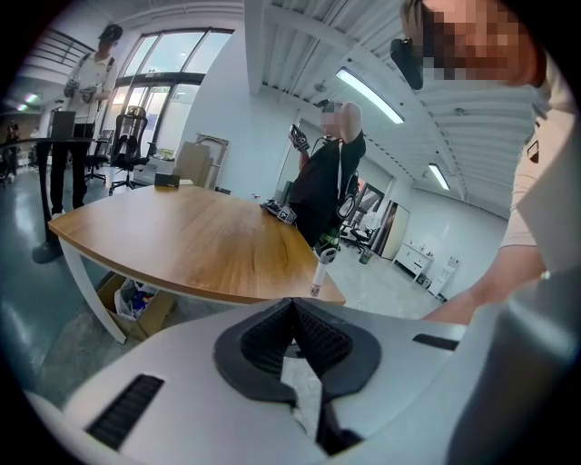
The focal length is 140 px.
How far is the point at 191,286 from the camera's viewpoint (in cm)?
23.2

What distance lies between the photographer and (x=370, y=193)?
158.03 inches

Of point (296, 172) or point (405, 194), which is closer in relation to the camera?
point (296, 172)

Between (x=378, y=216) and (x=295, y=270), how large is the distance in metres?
4.309

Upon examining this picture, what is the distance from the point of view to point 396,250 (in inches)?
166.66

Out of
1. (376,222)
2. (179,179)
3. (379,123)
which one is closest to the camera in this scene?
(179,179)

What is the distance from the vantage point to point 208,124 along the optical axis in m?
2.152

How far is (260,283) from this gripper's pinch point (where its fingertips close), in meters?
0.240

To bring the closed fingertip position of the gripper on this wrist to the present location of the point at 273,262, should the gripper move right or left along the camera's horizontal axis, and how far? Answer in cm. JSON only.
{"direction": "left", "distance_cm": 6.7}

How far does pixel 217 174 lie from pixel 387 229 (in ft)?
16.498

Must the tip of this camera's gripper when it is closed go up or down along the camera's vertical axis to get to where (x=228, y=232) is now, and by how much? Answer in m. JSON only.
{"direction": "up", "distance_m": 0.056}

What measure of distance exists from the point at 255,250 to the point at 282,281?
0.521 feet

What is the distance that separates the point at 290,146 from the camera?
2.817 metres

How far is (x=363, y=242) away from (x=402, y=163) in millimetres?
2817

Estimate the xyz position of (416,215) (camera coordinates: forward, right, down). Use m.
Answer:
(3.771, 4.291, -0.594)

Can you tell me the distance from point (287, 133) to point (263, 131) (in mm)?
528

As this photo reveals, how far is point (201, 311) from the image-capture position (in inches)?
31.58

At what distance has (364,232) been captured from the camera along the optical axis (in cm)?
391.9

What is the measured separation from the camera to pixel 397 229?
3952 millimetres

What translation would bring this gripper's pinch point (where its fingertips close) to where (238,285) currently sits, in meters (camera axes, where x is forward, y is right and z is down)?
(0.179, -0.131, 0.067)

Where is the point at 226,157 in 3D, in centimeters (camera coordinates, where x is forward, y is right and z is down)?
(254.2, -139.8, -160.6)

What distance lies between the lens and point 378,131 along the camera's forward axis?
243.8 centimetres

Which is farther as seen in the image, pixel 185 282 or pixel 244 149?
pixel 244 149

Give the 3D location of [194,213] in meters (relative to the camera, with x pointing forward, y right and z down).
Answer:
(0.530, -0.432, -0.084)

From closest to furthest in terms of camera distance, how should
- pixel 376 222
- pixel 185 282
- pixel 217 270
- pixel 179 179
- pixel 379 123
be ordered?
pixel 185 282, pixel 217 270, pixel 179 179, pixel 379 123, pixel 376 222

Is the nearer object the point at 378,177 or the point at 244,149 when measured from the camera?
the point at 244,149

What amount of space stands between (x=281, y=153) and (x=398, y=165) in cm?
369.6
